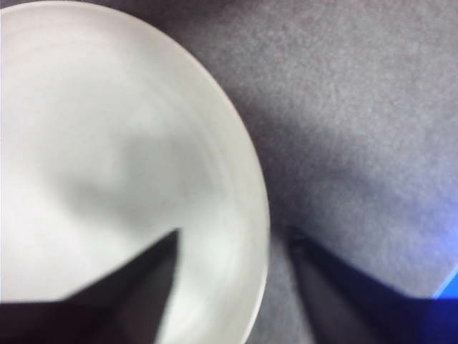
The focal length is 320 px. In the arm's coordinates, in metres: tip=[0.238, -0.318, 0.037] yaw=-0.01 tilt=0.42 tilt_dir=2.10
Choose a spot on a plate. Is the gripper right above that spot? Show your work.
Plate: at (108, 165)
Where the gripper would land: (240, 232)
Error right in the picture ~ -0.065 m
Error up in the picture ~ 0.031 m
Picture right, in the arm's axes = (cos(yaw), sin(yaw)) = (cos(-0.01), sin(-0.01)) = (1.000, -0.010)
Picture up, in the arm's axes = (-sin(yaw), cos(yaw)) = (0.010, 1.000)
Move = error right * picture right + error up * picture up = -0.065 * (1.000, -0.010) + 0.031 * (0.010, 1.000) = (-0.065, 0.032) m
Goal = tip + move = (0.238, -0.318) + (-0.065, 0.032) = (0.173, -0.286) m
Length of the move = sqrt((-0.065)**2 + 0.032**2) = 0.072 m
Lined up (within 0.02 m)? 0.072 >= 0.02, so no
